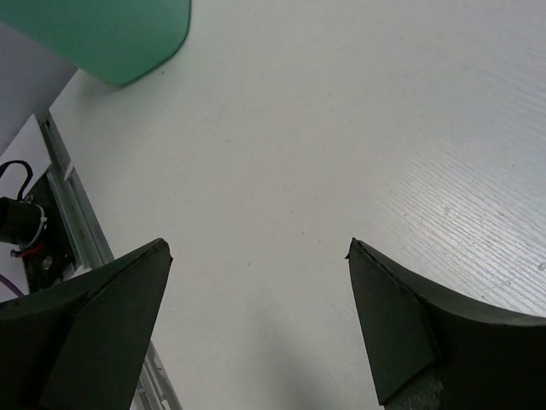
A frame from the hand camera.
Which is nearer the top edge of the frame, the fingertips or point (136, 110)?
Point (136, 110).
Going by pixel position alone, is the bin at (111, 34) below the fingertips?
No.
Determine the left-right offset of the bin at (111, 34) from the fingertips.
209 mm to the left.
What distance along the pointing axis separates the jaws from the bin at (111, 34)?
369 mm.
